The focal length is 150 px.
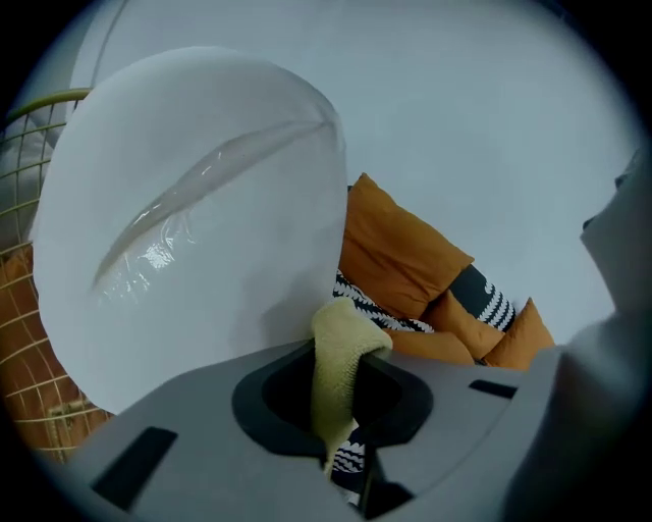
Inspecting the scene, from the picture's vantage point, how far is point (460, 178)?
457 mm

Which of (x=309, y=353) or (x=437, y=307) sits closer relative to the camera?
(x=309, y=353)

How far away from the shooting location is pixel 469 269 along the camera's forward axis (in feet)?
1.594

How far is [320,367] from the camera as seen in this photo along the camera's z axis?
0.262 ft

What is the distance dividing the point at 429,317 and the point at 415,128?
768 mm

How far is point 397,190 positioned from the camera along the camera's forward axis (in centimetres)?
59.6

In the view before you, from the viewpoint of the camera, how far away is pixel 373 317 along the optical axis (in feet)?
1.389

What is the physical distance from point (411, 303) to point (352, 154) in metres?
0.682

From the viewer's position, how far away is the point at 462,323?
1.407 feet

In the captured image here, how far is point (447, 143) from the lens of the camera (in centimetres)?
43.2

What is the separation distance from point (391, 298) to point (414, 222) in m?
0.265

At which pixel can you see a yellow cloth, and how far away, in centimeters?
[343,342], 8.1 centimeters

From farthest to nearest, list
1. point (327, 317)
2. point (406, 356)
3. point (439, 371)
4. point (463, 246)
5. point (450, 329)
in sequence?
point (463, 246)
point (450, 329)
point (327, 317)
point (406, 356)
point (439, 371)

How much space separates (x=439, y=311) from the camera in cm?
47.2

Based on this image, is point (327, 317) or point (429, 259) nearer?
point (327, 317)

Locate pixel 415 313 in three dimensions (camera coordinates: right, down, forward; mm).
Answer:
(311, 183, 479)

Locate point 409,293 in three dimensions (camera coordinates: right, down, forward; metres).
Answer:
(0.276, 0.106, 0.471)
